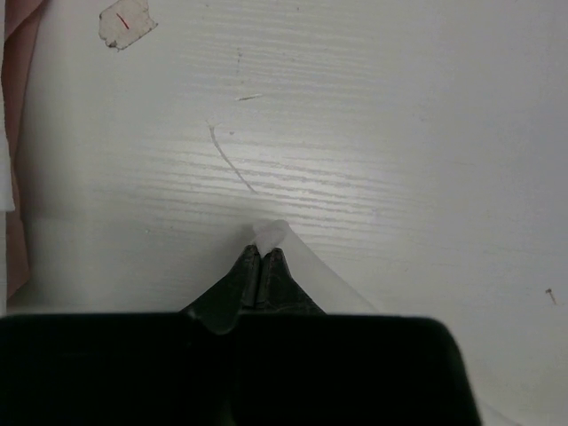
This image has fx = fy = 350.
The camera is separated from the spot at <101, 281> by 16.6cm.
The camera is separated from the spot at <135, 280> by 16.7cm.
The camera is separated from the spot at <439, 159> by 18.1cm.
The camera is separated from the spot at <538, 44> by 18.5cm.
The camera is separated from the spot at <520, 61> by 18.5cm.
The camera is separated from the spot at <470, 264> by 18.3cm.
